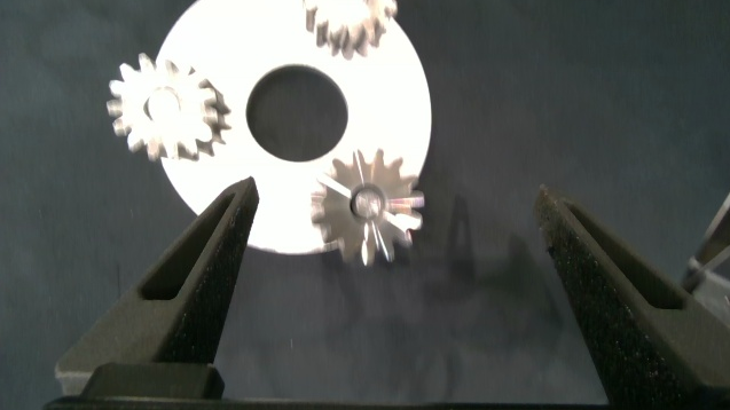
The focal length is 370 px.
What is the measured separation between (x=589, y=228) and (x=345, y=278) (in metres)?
0.129

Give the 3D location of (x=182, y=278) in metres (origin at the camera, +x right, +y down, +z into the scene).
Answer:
(-0.043, 0.018, 0.088)

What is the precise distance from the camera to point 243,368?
0.196m

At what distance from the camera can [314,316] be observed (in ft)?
0.658

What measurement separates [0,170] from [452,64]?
0.229 meters

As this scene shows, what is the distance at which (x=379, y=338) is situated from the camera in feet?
0.682

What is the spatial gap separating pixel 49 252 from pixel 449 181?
0.205 meters

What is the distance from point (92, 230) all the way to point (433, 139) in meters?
0.180

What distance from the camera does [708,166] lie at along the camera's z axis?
24.1cm

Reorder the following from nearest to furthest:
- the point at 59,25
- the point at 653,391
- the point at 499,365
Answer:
the point at 653,391
the point at 59,25
the point at 499,365

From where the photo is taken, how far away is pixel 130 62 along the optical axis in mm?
178

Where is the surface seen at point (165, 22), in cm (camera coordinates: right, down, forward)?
(-9.7, -8.9, 18.0)

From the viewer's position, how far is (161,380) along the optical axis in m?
0.060

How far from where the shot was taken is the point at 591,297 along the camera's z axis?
9.2 centimetres

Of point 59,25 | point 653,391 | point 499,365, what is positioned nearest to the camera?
point 653,391

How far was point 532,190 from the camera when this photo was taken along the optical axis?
220 mm

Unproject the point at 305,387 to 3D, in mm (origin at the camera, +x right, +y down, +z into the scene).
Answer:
(-32, 100, 202)

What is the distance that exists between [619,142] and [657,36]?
0.071 metres

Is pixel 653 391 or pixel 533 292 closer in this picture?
pixel 653 391

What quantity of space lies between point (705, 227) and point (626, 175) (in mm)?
70

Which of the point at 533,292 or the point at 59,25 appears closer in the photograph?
the point at 59,25

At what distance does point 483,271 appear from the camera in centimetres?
21.7

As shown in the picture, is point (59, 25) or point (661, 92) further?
point (661, 92)
